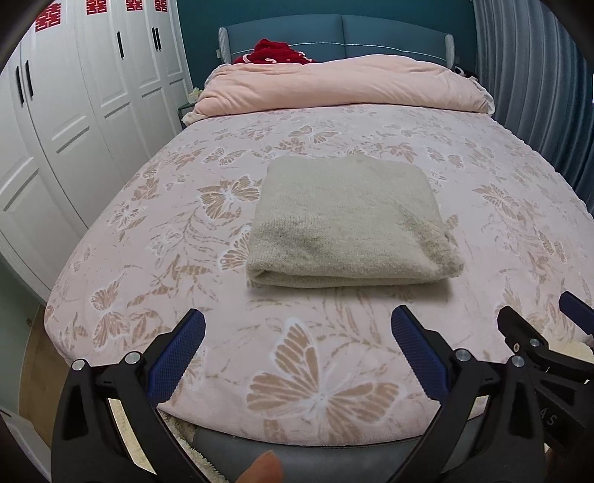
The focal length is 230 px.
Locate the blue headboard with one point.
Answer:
(390,37)

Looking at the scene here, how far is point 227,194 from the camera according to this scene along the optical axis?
42.9 cm

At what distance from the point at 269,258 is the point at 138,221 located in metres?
0.347

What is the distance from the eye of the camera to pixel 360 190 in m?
0.294

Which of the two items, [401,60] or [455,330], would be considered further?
[401,60]

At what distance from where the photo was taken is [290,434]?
0.524 ft

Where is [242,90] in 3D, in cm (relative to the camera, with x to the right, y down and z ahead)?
(-24.0, -67.4, 84.1)

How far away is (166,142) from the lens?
145.9cm

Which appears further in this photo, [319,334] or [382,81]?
[382,81]

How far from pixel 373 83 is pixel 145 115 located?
1461 millimetres

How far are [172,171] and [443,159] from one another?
72.5 cm

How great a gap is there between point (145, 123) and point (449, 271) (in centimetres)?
178.2

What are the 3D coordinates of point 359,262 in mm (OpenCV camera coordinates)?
(65, 22, 230)

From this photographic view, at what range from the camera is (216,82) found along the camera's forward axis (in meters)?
0.909

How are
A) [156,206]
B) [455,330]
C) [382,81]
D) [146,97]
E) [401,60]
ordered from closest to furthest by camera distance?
1. [455,330]
2. [156,206]
3. [382,81]
4. [401,60]
5. [146,97]

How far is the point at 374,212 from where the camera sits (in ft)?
0.870

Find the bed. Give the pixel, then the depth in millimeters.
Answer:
(156, 238), 354 millimeters

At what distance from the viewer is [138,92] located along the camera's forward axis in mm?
1023

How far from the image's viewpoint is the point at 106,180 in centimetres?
92.5
